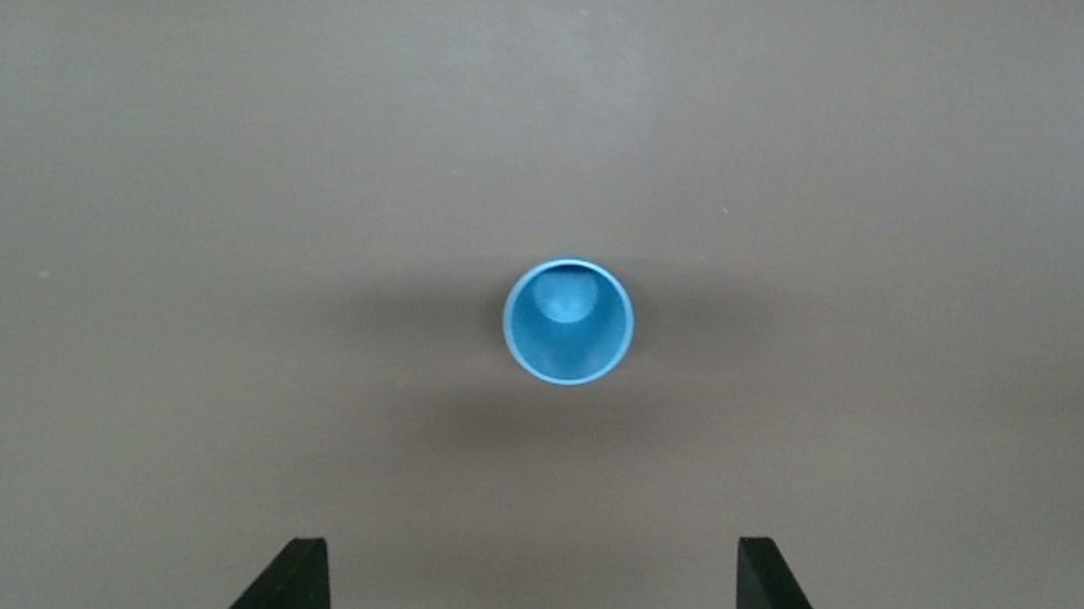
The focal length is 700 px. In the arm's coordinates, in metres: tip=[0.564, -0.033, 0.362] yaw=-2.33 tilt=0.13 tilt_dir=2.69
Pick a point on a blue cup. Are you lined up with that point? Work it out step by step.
Blue cup: pixel (567, 319)
Where the gripper would land: (545, 275)
Gap right in the image ≈ 0.015 m
Gap up in the image ≈ -0.034 m
Image right, in the arm's axes = (cos(yaw), sin(yaw)) = (cos(-2.33), sin(-2.33)) = (-0.688, -0.725)
Image up, in the arm's axes = (-sin(yaw), cos(yaw)) = (0.725, -0.688)
Move = gap right × image right + gap up × image up = 0.015 × (-0.688, -0.725) + (-0.034) × (0.725, -0.688) = (-0.035, 0.013) m
Goal = tip + move = (0.564, -0.033) + (-0.035, 0.013) = (0.529, -0.020) m
Distance to move = √((-0.035)² + 0.013²) = 0.037 m
Lined up (within 0.02 m)? 0.037 ≥ 0.02, so no
